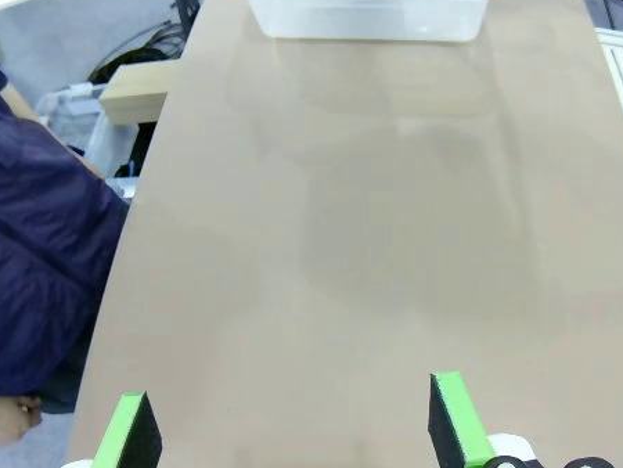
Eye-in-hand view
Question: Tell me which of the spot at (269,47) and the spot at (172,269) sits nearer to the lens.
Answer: the spot at (172,269)

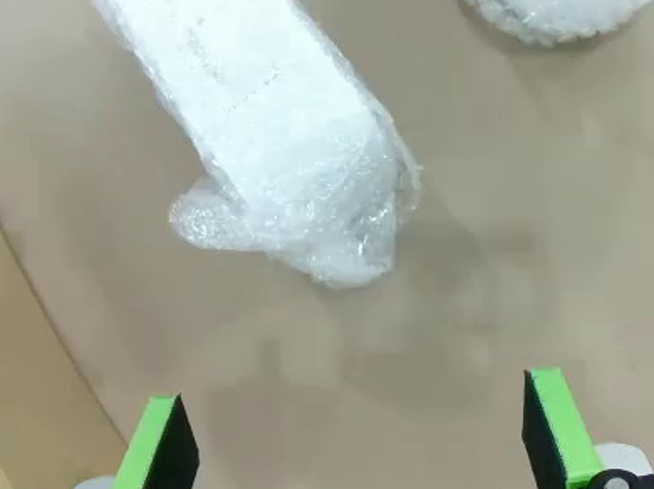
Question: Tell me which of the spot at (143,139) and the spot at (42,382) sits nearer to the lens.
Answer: the spot at (42,382)

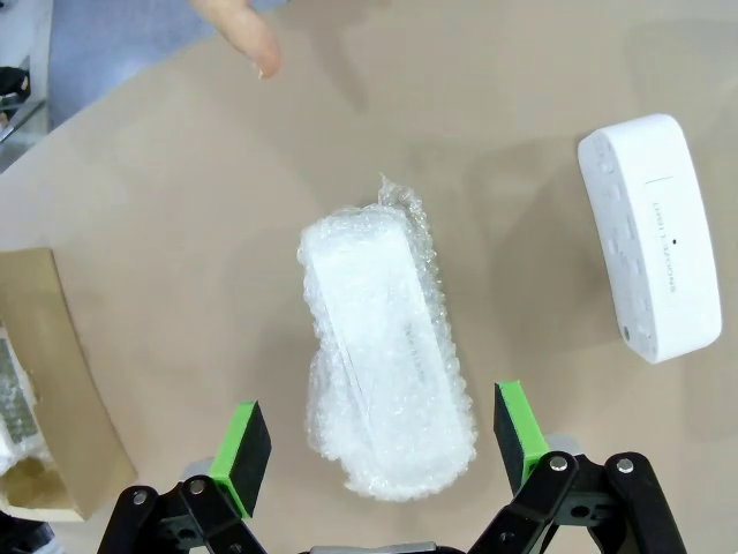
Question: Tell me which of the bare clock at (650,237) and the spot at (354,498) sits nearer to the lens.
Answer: the bare clock at (650,237)

